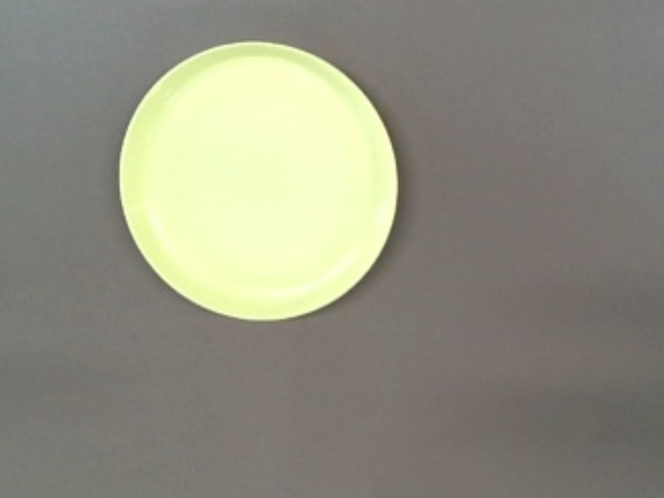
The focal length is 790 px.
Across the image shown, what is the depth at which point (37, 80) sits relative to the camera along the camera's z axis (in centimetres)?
54.7

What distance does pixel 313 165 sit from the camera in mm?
537

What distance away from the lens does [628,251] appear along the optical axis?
1.759 feet

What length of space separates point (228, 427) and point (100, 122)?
9.24 inches

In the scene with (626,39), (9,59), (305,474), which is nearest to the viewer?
(626,39)

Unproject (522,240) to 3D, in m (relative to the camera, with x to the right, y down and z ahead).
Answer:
(0.133, -0.006, 0.541)

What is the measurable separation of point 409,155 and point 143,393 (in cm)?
25.9

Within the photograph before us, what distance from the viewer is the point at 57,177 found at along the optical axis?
558mm

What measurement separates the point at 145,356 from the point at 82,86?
7.62 inches

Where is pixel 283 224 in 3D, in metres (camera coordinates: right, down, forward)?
(-0.033, -0.016, 0.546)

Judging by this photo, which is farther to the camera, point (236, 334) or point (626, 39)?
point (236, 334)

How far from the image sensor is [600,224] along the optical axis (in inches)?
21.05

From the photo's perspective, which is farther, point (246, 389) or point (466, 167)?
point (246, 389)

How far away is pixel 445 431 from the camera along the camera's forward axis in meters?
0.57

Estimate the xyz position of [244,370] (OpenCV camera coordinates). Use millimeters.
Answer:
(-63, 89, 572)

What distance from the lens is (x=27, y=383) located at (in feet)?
1.92

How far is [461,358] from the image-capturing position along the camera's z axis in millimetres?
558

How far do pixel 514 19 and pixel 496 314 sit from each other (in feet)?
0.66

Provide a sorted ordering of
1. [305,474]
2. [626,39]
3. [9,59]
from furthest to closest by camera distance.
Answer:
1. [305,474]
2. [9,59]
3. [626,39]

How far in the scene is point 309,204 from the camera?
0.54 metres

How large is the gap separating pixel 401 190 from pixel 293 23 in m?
0.13

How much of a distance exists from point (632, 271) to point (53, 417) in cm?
43.3
